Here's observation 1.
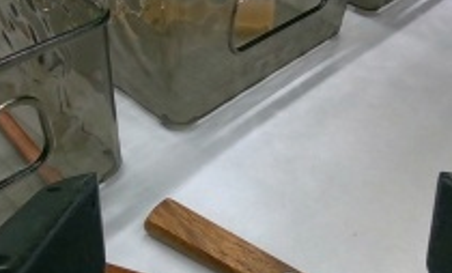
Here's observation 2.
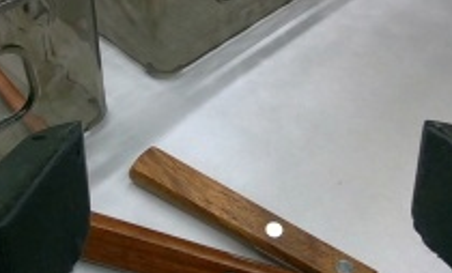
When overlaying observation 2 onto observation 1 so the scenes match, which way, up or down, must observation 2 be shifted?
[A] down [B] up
A

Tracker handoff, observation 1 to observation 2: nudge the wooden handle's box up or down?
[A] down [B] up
B

